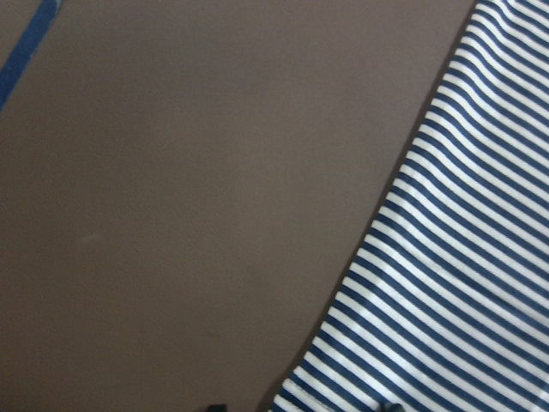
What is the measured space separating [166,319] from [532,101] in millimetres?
180

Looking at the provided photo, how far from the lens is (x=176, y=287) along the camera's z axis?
0.522 feet

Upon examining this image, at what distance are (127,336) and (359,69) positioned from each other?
0.146 meters

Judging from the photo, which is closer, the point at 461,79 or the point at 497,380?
the point at 497,380

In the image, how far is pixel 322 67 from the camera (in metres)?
0.174

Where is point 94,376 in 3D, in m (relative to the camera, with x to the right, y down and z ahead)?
(-0.070, 0.065, 0.154)

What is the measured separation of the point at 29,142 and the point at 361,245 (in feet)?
0.482

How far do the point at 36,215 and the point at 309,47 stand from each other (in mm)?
136

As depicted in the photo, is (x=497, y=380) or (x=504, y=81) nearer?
(x=497, y=380)

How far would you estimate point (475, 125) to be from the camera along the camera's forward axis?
17.0 centimetres

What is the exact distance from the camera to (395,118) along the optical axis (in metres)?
0.170

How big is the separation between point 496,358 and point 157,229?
14.2 centimetres

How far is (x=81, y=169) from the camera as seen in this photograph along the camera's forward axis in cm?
16.8

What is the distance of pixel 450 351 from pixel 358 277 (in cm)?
4.5

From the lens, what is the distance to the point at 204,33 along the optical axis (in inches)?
7.01

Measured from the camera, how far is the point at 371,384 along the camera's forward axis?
15.1 cm

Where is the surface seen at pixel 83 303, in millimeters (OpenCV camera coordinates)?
(-76, 38, 159)

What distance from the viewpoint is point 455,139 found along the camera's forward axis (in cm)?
16.9

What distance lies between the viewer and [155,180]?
16.7 centimetres

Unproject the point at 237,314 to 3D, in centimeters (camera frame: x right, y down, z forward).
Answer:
(-1.5, 4.2, 15.7)
